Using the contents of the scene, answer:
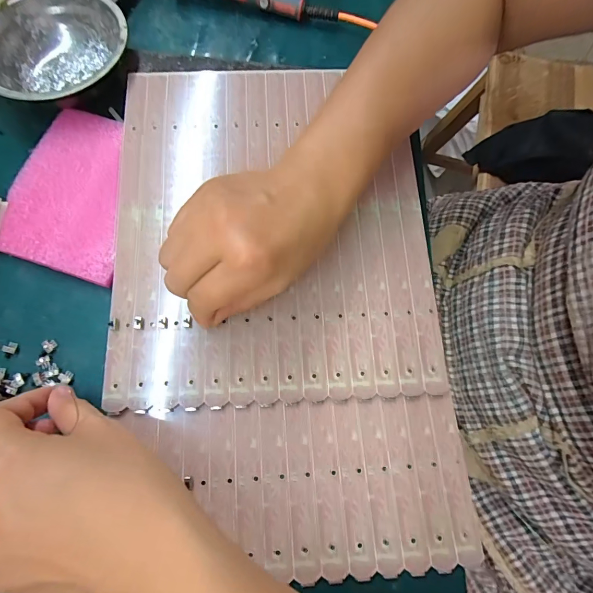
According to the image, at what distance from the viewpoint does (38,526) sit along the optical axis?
5.89 inches

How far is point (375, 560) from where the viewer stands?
0.740 ft

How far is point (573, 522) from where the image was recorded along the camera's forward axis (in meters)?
0.293

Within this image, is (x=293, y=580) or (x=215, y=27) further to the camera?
(x=215, y=27)

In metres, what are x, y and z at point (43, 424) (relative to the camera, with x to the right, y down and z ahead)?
(-0.149, 0.075, 0.207)

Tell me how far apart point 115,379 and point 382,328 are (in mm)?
194

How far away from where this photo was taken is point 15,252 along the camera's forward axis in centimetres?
27.0

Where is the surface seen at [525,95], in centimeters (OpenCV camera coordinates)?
(40.6, -35.6, 65.4)

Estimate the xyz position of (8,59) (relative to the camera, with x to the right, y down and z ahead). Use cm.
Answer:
(-26.1, -21.5, 32.0)

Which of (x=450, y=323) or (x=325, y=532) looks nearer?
(x=325, y=532)

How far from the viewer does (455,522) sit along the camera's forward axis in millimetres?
237

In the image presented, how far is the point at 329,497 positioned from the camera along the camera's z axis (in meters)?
0.236

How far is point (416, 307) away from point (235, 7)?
351 millimetres

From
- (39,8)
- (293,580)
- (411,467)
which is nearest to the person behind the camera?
(293,580)

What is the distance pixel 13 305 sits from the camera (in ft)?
0.868

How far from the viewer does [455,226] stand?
1.313ft

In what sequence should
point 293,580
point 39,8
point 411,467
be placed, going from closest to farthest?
point 293,580 → point 411,467 → point 39,8

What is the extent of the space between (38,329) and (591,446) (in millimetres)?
408

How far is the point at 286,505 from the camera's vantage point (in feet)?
0.764

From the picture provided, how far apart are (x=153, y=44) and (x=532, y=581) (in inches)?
24.25

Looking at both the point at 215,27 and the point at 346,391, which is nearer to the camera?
the point at 346,391

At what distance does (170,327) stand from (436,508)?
21.8 centimetres

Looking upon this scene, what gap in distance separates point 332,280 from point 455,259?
19.5cm
